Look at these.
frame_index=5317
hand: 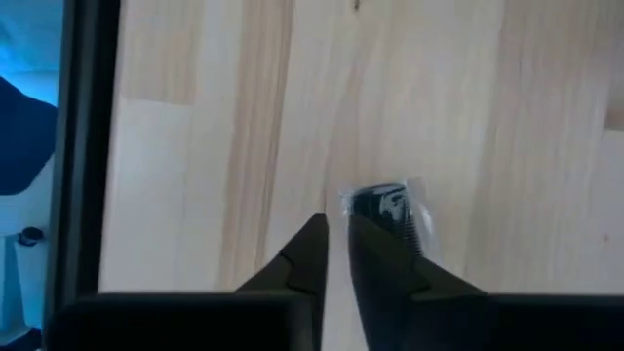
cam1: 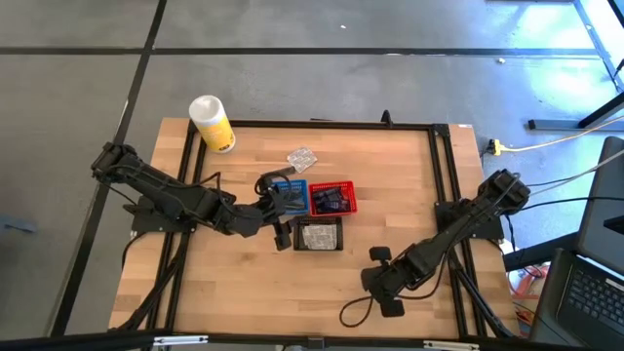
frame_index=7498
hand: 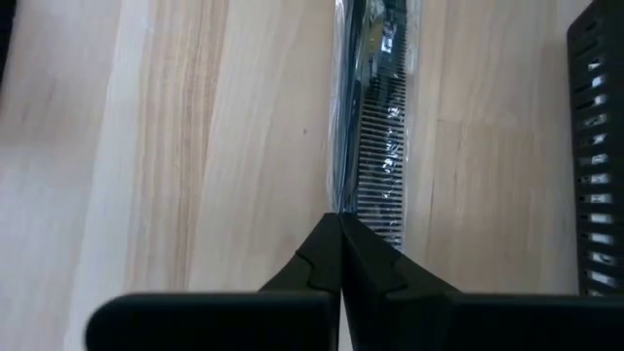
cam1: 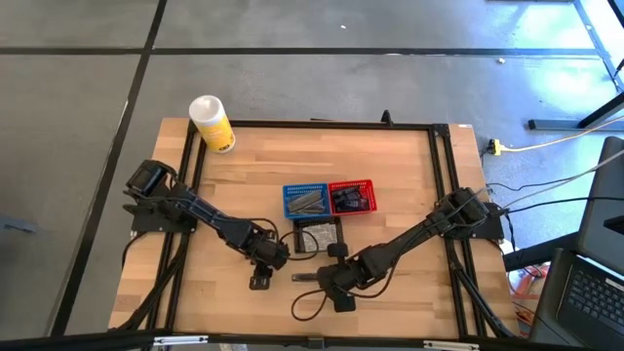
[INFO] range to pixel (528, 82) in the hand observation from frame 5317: 13.6cm
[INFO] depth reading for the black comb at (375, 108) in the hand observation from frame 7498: 11.9cm
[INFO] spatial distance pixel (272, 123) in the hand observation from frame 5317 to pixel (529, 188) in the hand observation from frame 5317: 12.1cm
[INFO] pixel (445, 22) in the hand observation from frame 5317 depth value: 14.0cm
